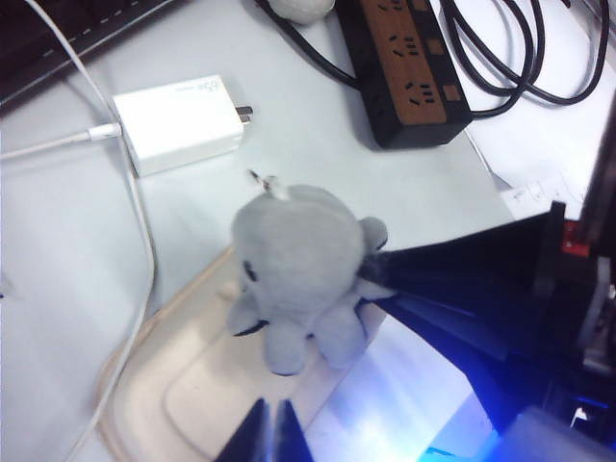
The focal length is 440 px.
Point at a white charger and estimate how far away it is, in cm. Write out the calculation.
Location: (184, 119)
Endpoints: (126, 136), (234, 107)
Size in pixels = √((234 − 126)² + (136 − 107)²) = 112 px
Real size ≈ 6.8 cm
Depth = focal length × real size ÷ size in pixels = 440 × 6.8 ÷ 112 = 26.7 cm
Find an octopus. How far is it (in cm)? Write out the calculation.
Location: (299, 261)
Endpoints: (239, 266), (376, 299)
Size in pixels = √((376 − 239)² + (299 − 266)²) = 141 px
Real size ≈ 5.9 cm
Depth = focal length × real size ÷ size in pixels = 440 × 5.9 ÷ 141 = 18.4 cm
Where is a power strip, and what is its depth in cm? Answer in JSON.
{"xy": [404, 78], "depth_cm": 32.7}
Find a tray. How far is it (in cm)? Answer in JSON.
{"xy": [193, 395], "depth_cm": 24.4}
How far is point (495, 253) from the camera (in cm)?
17.1
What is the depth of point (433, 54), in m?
0.345
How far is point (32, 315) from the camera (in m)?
0.237
